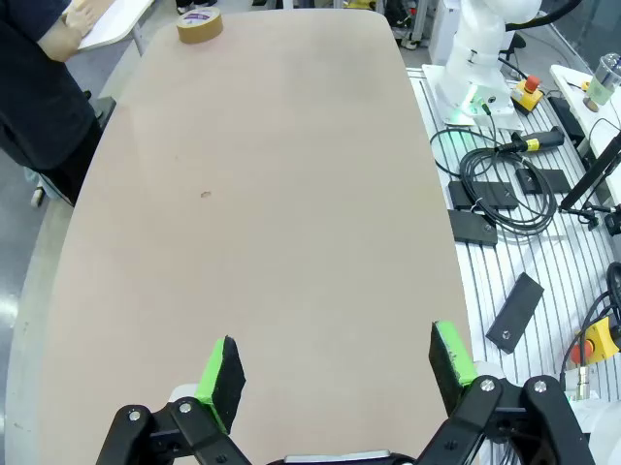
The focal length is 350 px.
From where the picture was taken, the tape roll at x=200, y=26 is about 70 centimetres away.
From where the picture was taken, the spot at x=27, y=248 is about 127 centimetres away.
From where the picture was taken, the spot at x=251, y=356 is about 40 centimetres away.
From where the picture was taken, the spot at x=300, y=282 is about 45 centimetres away.
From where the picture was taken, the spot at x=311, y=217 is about 51 centimetres away.
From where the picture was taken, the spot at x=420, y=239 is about 50 centimetres away.
